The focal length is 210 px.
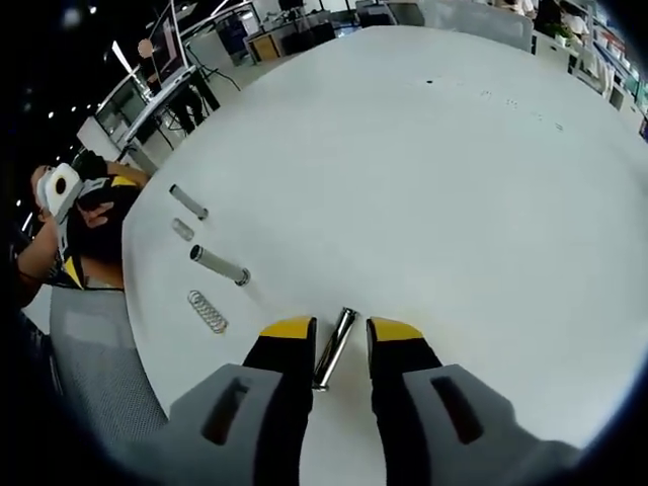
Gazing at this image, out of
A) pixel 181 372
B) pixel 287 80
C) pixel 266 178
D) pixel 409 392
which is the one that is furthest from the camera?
pixel 287 80

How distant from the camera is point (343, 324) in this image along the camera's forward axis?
12.6 cm

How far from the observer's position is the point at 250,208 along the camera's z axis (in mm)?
211

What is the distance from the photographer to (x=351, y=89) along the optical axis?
0.301 meters

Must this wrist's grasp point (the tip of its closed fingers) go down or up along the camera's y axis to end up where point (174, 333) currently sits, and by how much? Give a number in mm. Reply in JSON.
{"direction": "down", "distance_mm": 43}

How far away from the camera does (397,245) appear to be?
147 millimetres

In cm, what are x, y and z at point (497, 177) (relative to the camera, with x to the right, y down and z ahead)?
(14.9, -5.0, 14.8)

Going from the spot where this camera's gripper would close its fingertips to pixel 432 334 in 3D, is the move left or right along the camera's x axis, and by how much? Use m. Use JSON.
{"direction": "right", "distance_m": 0.057}

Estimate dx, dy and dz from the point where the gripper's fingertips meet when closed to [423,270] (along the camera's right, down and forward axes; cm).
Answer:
(5.6, -3.6, 0.7)

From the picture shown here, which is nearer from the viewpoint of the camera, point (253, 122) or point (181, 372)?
point (181, 372)

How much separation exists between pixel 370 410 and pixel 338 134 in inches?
10.42

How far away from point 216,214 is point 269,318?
148 mm

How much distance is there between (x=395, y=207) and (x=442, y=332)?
0.327 ft

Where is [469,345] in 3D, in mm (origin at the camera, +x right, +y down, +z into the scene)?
(83, 69, 98)

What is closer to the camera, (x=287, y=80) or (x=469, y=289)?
(x=469, y=289)

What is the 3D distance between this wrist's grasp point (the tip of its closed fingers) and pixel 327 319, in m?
0.012

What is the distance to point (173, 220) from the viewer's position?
24.8cm

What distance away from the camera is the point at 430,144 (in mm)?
189

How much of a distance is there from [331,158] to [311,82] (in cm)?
28.6

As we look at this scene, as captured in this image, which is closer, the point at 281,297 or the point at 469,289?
the point at 469,289

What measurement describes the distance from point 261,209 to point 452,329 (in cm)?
19.2

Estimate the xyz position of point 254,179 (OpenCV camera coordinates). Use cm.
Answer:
(-9.1, -6.2, 23.4)

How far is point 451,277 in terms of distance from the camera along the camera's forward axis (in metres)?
0.124

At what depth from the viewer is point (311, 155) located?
22.6 cm

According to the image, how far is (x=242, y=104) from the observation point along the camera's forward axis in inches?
16.39

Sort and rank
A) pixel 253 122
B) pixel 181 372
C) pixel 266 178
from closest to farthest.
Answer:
pixel 181 372 → pixel 266 178 → pixel 253 122

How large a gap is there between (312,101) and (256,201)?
21.4 centimetres
